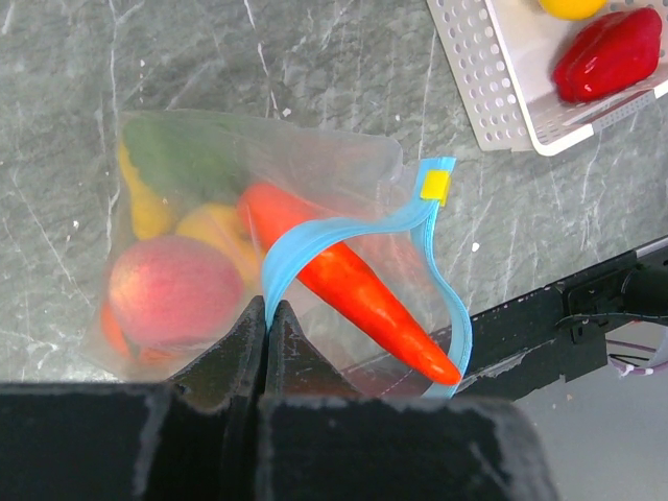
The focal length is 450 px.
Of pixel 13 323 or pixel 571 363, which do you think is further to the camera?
pixel 571 363

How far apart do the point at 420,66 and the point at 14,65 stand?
35.6 centimetres

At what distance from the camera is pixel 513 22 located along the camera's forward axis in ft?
1.565

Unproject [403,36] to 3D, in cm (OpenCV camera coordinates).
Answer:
(6.6, -20.6, 44.0)

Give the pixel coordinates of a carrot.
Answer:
[341, 282]

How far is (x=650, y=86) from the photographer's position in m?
0.453

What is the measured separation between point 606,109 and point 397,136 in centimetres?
20.7

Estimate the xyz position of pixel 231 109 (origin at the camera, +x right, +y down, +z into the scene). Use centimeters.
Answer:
(-9.1, -12.4, 38.9)

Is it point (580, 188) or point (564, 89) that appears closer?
point (564, 89)

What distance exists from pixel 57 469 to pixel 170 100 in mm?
388

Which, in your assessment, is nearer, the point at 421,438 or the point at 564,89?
the point at 421,438

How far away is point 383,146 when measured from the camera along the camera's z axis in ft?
1.453

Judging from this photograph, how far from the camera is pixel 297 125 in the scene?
16.22 inches

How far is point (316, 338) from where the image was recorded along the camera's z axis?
0.443 meters

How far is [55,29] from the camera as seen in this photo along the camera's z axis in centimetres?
33.3

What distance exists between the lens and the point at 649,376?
61.1 centimetres

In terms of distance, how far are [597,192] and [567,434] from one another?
0.294m

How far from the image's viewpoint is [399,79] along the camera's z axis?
0.444 m
